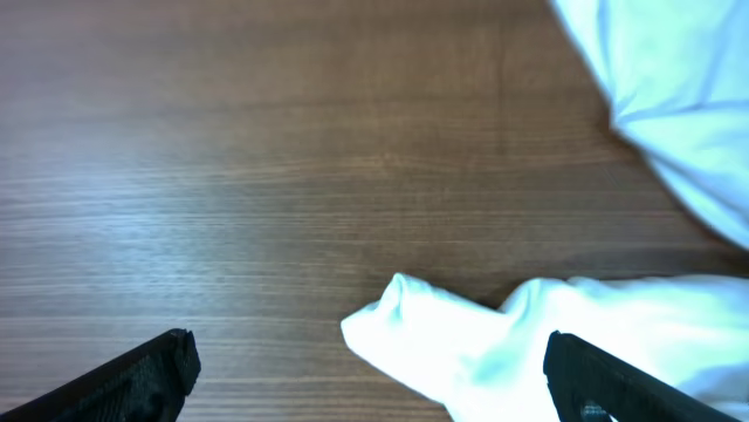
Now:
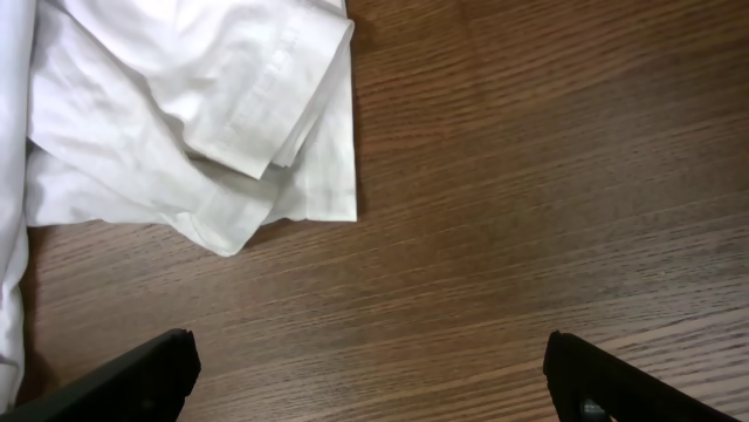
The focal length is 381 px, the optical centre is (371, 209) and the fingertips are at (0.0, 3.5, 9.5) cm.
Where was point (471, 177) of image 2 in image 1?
[482, 205]
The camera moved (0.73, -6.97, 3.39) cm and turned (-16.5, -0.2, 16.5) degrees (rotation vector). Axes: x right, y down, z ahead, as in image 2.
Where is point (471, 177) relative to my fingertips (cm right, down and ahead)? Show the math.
Match in image 1: (482, 205)
Lens distortion: small
Without the rotation = (482, 205) rotated by (16.5, 0.2, -16.5) degrees = (468, 59)
Shift in y = 59 − 177 = -118 px
Pixels from centre = 59 − 209 = -150 px
Depth = (focal length × move down − pixels from centre × move ahead) / shift = (381 × (-6.97) − (-150) × 3.39) / (-118) = (-2655.57 − (-508.5)) / (-118) = -2147.07 / (-118) = 18.2 cm
Right of the camera = (x − centre x) × depth / focal length = (471 − 371) × 18.2 / 381 = 4.8 cm
Down from the camera = (y − centre y) × depth / focal length = (177 − 209) × 18.2 / 381 = -1.5 cm
From the fingertips = (right, down, depth) − fingertips = (4.8, -1.5, 18.2) − (0.0, 3.5, 9.5) = (4.8, -5.0, 8.7) cm
Between the fingers? no
